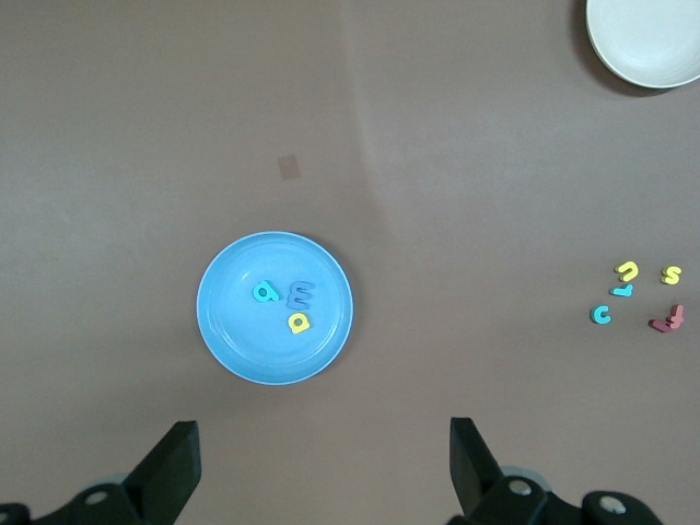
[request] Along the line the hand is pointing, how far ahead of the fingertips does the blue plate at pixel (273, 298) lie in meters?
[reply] 0.390 m
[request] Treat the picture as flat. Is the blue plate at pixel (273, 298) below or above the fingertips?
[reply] Above
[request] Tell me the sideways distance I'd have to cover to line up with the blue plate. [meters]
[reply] Left by 0.094 m
